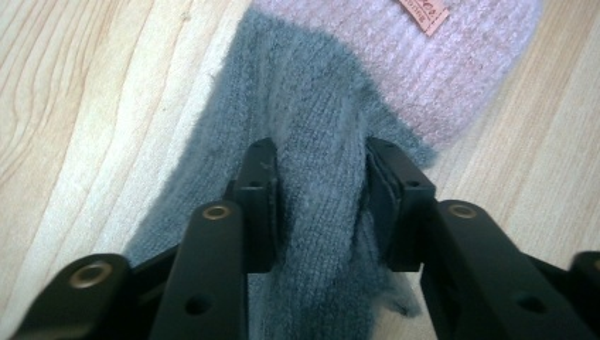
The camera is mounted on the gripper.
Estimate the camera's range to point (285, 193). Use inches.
3.5 inches

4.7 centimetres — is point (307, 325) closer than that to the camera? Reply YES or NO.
NO

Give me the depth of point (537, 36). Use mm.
126 millimetres

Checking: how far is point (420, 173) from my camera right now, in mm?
80 millimetres

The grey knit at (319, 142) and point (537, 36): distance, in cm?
10.9 centimetres

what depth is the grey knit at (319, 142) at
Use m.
0.092 metres

